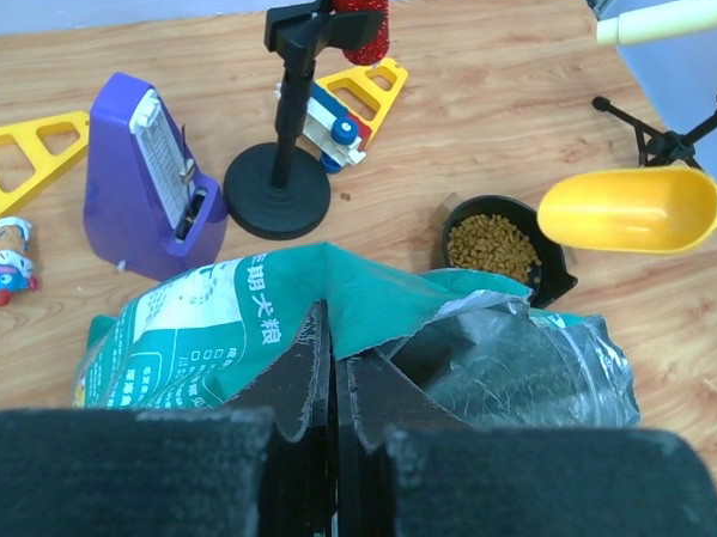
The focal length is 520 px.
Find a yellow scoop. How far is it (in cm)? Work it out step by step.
Pixel: (651, 211)
Edge pixels: (684, 168), (684, 251)
Size in the image = 251 - 168 = 83 px
Actual size ≈ 5.7 cm
Depth = focal length * actual size / size in the image = 520 * 5.7 / 83 = 35.7 cm
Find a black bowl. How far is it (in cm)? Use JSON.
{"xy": [503, 207], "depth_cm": 53.2}
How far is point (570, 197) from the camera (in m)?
0.391
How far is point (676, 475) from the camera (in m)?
0.032
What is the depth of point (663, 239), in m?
0.354
